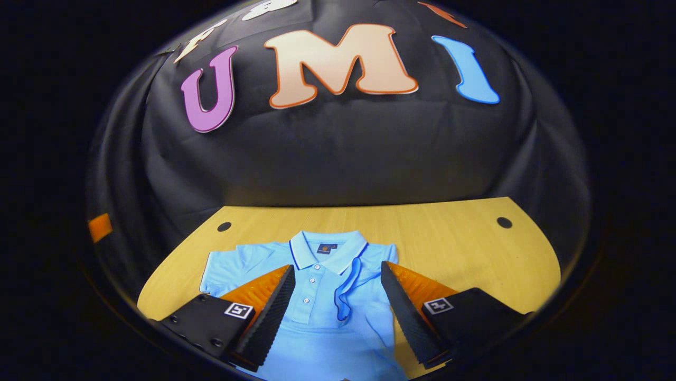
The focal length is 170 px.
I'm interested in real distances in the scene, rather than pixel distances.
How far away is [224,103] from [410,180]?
1.862 ft

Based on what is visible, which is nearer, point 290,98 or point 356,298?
point 356,298

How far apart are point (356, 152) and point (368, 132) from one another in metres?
0.06

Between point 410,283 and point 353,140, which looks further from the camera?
point 353,140

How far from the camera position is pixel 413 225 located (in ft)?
1.21

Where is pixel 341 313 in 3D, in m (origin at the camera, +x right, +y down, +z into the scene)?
(0.005, 0.192, 0.185)

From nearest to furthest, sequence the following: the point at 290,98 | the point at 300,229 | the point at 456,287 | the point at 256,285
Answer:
the point at 256,285 → the point at 456,287 → the point at 290,98 → the point at 300,229

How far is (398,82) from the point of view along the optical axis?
0.29 meters

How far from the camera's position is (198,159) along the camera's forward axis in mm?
409

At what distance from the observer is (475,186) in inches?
15.75

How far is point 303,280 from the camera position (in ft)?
0.87

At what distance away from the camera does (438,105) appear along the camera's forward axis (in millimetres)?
305

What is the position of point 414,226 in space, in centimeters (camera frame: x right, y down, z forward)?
(18.1, 8.5, 36.5)

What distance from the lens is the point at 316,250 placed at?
0.34 m

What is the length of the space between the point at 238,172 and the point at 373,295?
1.655 feet

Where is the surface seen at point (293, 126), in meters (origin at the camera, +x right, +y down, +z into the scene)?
(-0.110, -0.190, 0.372)

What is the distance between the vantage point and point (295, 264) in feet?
1.00

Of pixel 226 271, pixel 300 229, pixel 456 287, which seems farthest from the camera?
pixel 300 229

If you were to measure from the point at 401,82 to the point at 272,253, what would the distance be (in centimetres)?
53.7

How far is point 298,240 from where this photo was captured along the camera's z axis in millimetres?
365

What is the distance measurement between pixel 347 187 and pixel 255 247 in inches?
11.69

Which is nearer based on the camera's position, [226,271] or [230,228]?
[226,271]

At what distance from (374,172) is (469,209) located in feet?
1.01
